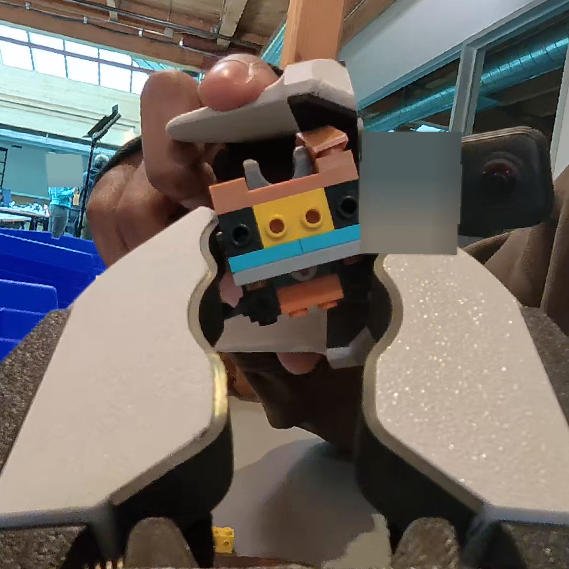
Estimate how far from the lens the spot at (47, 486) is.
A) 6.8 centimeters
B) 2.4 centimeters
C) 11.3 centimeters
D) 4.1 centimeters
A)
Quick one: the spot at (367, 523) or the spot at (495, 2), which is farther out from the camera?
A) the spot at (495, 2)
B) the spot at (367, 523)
A)
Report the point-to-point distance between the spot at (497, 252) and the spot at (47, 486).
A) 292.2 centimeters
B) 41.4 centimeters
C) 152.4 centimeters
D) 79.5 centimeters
B)
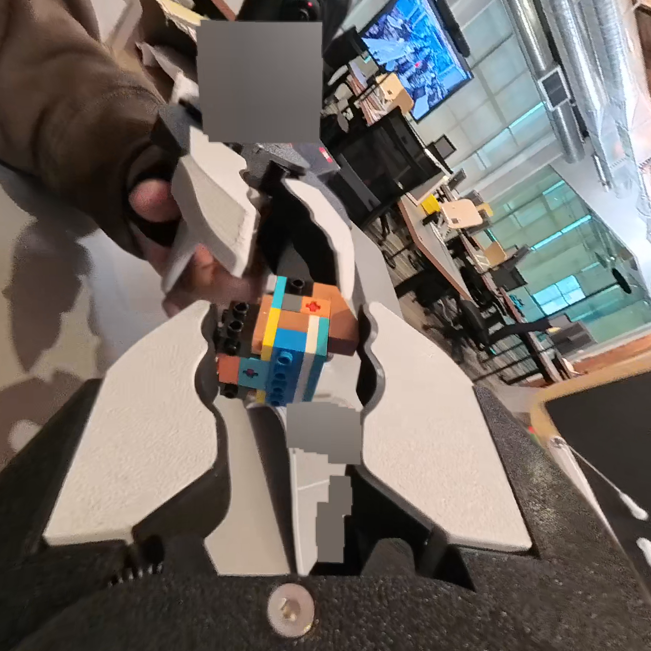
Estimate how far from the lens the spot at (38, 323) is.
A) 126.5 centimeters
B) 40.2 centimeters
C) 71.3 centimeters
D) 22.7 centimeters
D)
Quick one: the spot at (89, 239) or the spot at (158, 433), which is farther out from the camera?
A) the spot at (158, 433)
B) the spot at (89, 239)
B)
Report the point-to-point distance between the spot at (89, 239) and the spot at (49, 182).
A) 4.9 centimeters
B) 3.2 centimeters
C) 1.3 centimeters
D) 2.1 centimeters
A)
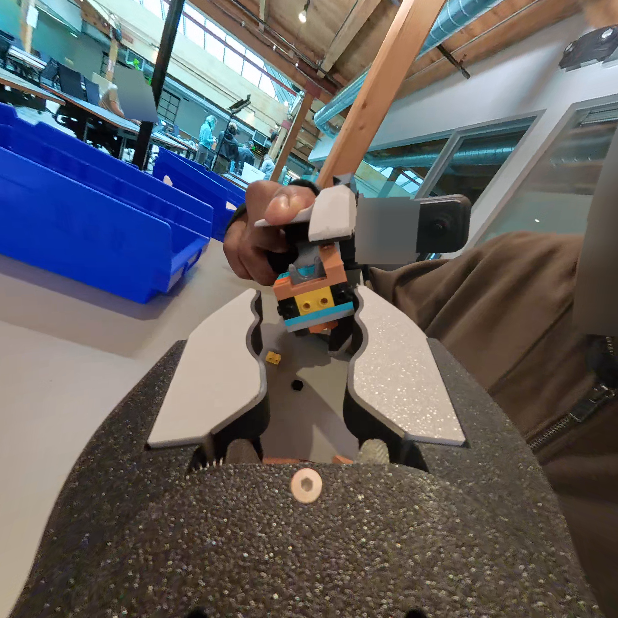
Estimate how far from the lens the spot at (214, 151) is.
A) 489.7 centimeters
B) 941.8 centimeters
A)
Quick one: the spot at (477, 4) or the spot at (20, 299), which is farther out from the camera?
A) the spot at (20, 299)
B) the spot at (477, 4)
B)
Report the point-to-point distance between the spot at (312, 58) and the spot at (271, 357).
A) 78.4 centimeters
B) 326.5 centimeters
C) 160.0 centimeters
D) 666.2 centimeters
D)
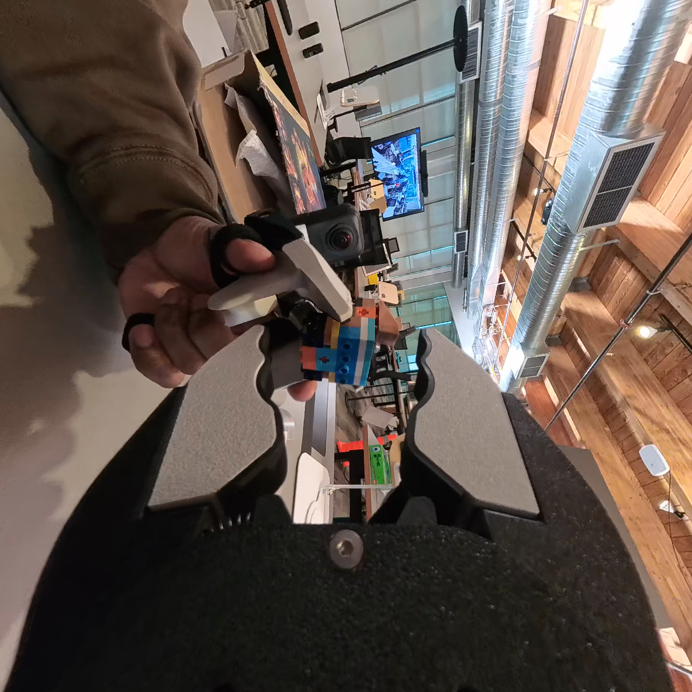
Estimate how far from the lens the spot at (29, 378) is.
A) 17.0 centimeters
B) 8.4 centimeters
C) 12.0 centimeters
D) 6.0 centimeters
A)
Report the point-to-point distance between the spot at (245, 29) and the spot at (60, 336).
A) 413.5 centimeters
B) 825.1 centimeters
A)
